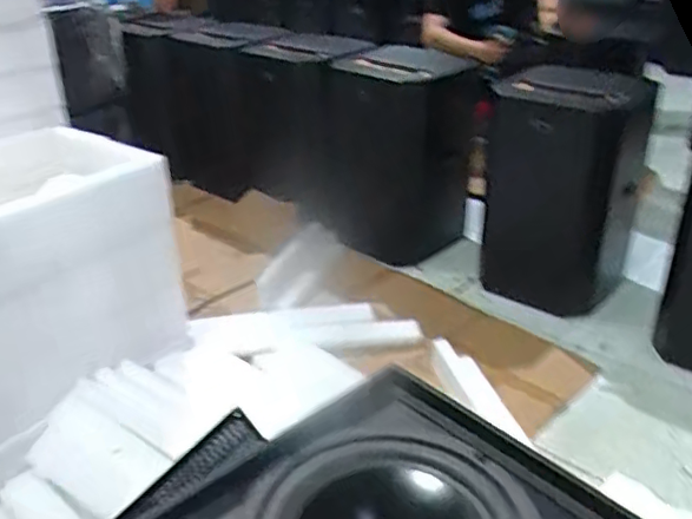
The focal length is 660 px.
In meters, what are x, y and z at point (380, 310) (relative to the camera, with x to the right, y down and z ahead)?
(0.093, 0.139, 1.803)

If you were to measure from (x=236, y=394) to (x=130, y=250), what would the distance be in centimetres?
46.4

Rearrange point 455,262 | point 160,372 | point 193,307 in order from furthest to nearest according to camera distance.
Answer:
point 455,262, point 193,307, point 160,372

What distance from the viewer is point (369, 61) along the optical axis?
208.6 cm

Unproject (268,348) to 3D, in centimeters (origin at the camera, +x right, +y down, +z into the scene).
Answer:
(-19.9, 22.8, 170.1)

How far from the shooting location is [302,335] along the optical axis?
172.6 cm

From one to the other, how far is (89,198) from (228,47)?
124.2cm

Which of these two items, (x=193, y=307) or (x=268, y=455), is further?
(x=193, y=307)

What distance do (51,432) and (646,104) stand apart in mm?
1542

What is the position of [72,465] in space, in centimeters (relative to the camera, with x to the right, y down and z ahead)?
(-53.4, 40.1, 129.6)

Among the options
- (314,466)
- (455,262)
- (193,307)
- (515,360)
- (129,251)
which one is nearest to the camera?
(314,466)

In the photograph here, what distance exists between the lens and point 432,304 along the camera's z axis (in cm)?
186.7

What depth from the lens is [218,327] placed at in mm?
1728

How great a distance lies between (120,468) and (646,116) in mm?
1459

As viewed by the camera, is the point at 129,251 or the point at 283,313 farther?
the point at 283,313

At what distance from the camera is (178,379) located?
1.44 m

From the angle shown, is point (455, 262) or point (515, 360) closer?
point (515, 360)

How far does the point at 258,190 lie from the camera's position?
2.52 m

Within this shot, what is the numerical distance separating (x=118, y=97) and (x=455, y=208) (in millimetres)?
1305

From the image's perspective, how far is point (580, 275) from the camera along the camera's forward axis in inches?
72.55

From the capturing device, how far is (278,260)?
206.1 cm

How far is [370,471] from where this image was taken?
0.50 meters

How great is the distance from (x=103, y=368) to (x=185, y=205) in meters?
1.20
